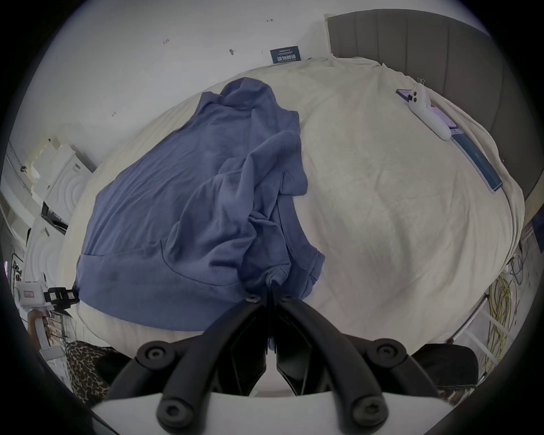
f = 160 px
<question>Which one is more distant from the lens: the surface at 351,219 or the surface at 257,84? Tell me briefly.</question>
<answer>The surface at 257,84 is deeper.</answer>
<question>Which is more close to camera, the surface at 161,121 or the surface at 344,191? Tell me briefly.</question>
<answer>Looks like the surface at 344,191.</answer>
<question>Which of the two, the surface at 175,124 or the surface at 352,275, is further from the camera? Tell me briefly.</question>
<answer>The surface at 175,124 is farther.</answer>
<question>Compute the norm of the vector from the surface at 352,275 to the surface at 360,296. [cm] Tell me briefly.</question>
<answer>Approximately 1.9 centimeters.</answer>
